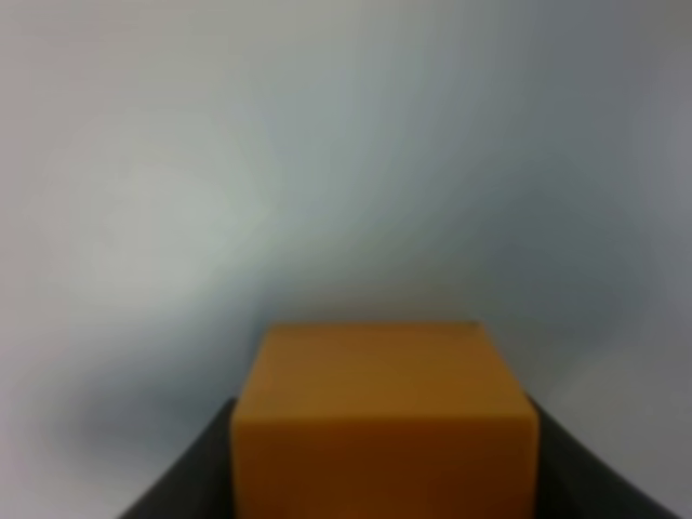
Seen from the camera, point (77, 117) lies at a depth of 11.8 centimetres.
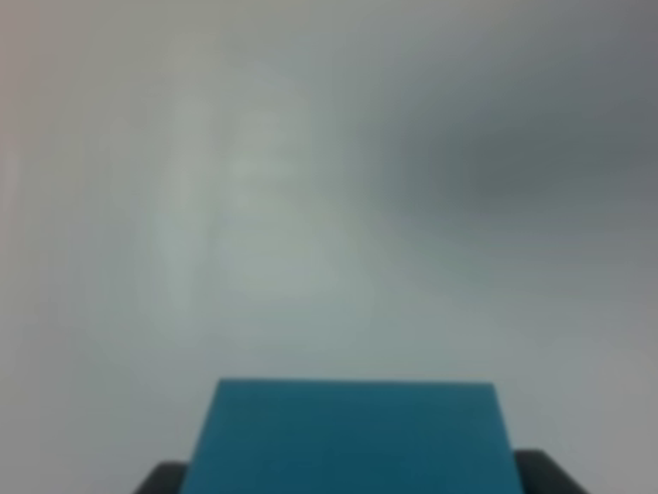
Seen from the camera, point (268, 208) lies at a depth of 27.8 centimetres.
